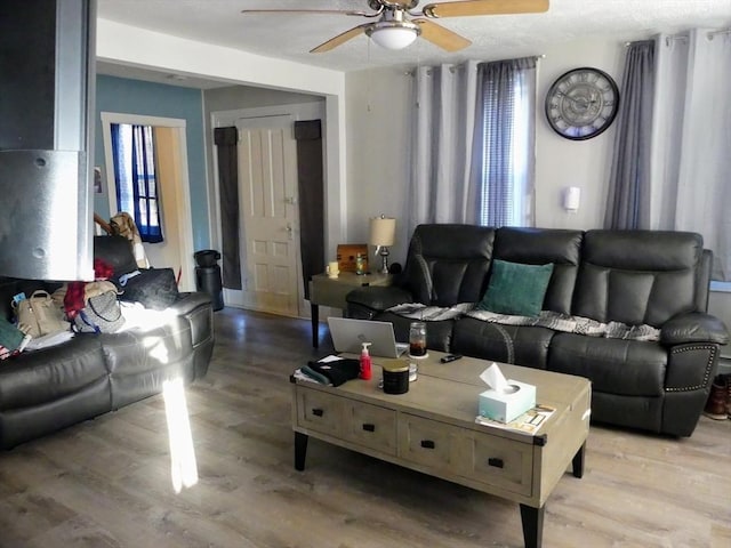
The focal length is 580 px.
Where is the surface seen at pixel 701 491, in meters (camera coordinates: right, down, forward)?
(1.49, 0.96, 2.58)

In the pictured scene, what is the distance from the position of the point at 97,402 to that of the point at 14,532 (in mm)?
995

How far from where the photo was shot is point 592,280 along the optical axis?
371cm

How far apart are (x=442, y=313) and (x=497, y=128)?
1.46 metres

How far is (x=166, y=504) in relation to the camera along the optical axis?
8.43ft

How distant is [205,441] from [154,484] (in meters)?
0.44

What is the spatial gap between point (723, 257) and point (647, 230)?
46cm

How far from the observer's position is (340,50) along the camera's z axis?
163 inches

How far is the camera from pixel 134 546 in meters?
2.28

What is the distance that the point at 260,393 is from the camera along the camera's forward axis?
3826 mm

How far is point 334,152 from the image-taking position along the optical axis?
5160 mm

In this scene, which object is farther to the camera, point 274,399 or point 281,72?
point 281,72

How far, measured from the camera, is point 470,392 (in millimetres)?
2480

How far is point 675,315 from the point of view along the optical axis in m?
3.40

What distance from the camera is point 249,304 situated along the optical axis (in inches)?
244

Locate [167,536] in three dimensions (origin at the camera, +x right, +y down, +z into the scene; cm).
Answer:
(-79, 105, 234)

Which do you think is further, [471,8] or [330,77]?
[330,77]

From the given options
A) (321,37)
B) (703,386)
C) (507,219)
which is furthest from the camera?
(507,219)

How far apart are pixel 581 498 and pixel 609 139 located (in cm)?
245

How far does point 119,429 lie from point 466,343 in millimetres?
2075

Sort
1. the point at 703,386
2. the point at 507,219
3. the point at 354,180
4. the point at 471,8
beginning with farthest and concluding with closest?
the point at 354,180, the point at 507,219, the point at 703,386, the point at 471,8

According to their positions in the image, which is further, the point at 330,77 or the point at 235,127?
the point at 235,127

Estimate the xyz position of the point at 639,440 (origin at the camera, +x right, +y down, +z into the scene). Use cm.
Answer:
(144, 88, 309)
